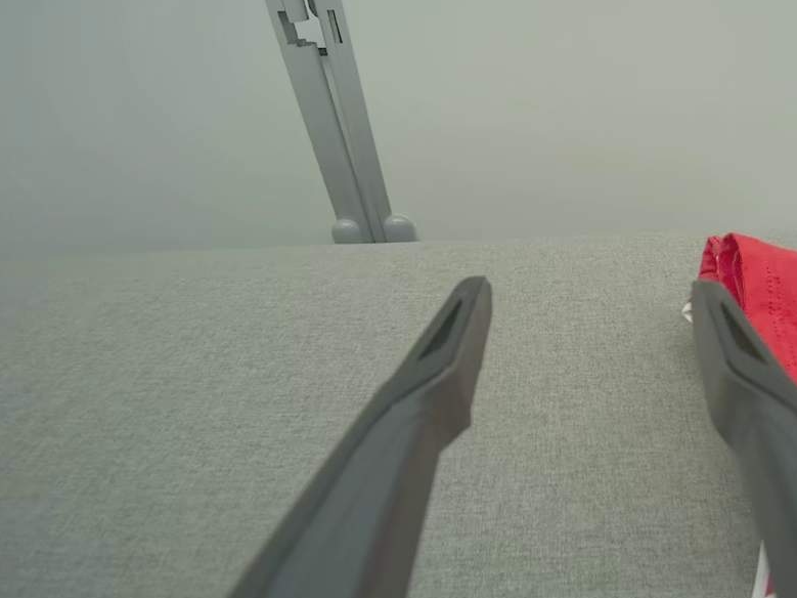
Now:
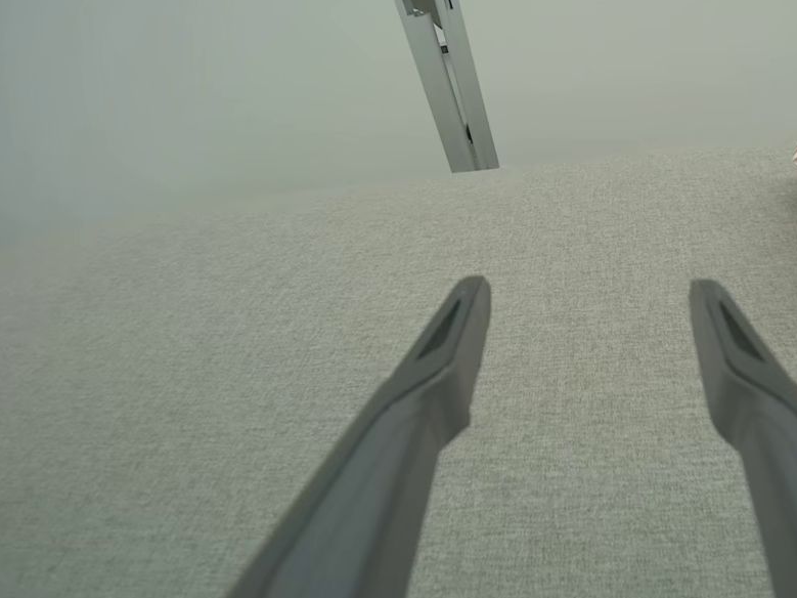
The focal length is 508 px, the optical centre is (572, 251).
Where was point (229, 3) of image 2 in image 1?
[70, 8]
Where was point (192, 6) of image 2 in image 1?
[25, 7]
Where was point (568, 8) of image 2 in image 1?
[473, 58]
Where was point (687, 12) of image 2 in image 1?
[600, 76]
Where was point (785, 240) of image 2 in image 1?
[667, 409]
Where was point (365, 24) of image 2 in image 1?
[237, 48]
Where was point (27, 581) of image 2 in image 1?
out of view
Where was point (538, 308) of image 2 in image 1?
hidden
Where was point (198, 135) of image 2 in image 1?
[27, 153]
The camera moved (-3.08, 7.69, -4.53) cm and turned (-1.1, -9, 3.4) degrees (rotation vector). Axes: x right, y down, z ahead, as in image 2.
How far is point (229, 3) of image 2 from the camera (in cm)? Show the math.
Same point in image 1: (70, 8)
Lens distortion: too large to triangulate
Estimated depth: about 64.9 cm
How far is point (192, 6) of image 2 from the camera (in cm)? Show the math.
Same point in image 1: (25, 7)
Lens distortion: too large to triangulate
Estimated depth: about 65.2 cm
